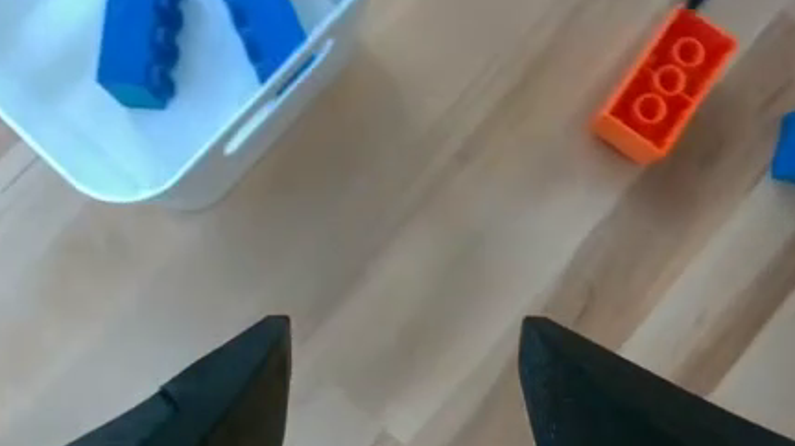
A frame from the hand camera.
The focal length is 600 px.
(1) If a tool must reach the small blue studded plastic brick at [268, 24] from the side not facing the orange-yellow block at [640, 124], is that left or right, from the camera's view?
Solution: left
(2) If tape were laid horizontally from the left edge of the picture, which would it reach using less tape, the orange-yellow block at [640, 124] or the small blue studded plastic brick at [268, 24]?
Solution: the small blue studded plastic brick
